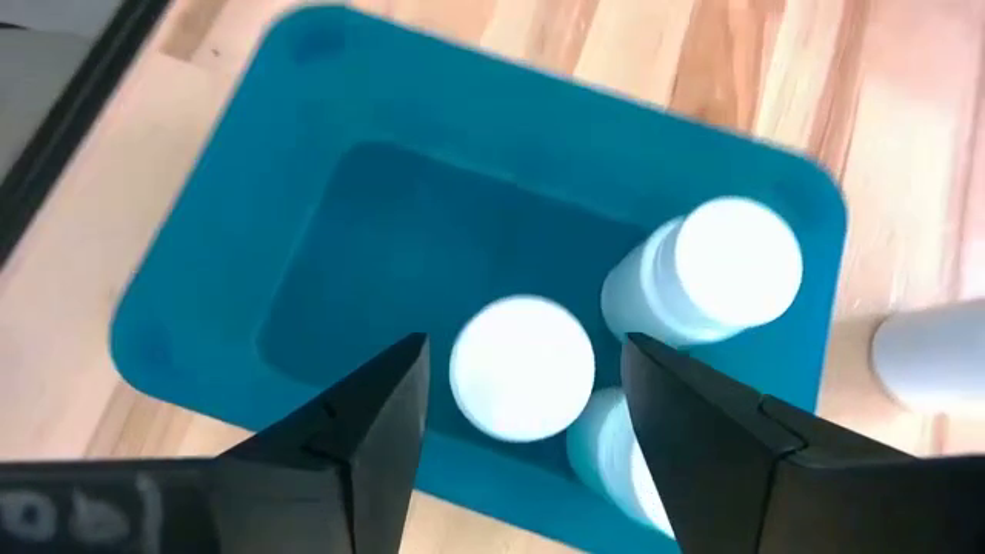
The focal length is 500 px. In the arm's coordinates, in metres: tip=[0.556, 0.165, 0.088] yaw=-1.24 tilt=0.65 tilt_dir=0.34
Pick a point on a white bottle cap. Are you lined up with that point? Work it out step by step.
White bottle cap: pixel (524, 370)
Where the gripper would land if lowered straight down: (530, 368)
Gap right in the picture ≈ -0.002 m
Gap up in the picture ≈ 0.000 m
Picture right, in the arm's axes = (cos(yaw), sin(yaw)) = (cos(-1.24), sin(-1.24)) = (0.325, -0.946)
Picture up, in the arm's axes = (-sin(yaw), cos(yaw)) = (0.946, 0.325)
Move = gap right × picture right + gap up × picture up = -0.002 × (0.325, -0.946) + 0.000 × (0.946, 0.325) = (-0.001, 0.002) m
Goal = tip + move = (0.556, 0.165) + (-0.001, 0.002) = (0.555, 0.167) m
Distance to move = √((-0.001)² + 0.002²) = 0.002 m
Lined up (within 0.02 m)? 0.002 < 0.02, so yes
